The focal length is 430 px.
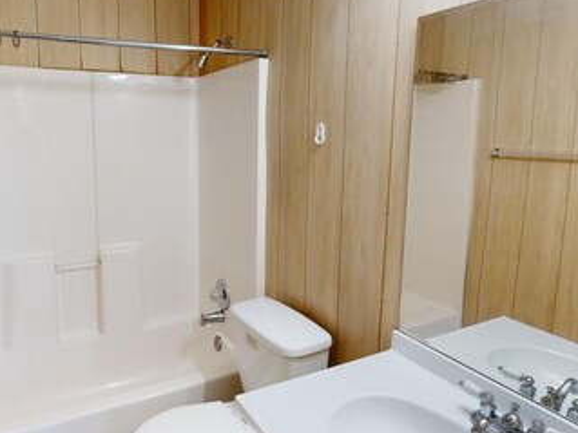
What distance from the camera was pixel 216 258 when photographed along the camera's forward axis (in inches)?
89.4

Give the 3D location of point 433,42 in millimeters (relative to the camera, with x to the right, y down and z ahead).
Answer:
(370, -462, 1152)

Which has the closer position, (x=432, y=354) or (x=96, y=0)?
(x=432, y=354)

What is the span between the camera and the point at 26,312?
2.01 m

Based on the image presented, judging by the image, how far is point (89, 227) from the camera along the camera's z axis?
2.13 metres

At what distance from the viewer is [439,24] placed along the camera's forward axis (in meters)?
1.13

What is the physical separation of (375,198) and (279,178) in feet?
1.72

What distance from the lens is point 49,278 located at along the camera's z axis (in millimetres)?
2043

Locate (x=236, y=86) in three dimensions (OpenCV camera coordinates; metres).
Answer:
(-0.26, -0.62, 1.94)

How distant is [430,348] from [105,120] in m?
1.79

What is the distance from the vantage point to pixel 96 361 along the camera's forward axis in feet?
7.25

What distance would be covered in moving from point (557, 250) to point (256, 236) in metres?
1.16

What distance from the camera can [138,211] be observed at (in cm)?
225

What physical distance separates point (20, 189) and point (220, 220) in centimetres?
100

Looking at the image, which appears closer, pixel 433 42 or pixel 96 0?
pixel 433 42

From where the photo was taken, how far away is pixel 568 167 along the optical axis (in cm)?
96

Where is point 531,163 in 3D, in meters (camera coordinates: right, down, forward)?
(0.52, -0.12, 1.02)

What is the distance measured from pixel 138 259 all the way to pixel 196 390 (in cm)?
77

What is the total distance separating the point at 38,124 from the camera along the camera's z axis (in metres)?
1.91

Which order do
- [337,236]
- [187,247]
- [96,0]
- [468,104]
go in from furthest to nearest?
[187,247], [96,0], [337,236], [468,104]

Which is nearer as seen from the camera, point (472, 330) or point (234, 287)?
point (472, 330)

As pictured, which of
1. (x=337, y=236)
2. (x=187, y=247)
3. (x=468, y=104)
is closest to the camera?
(x=468, y=104)

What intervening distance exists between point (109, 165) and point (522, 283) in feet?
6.13
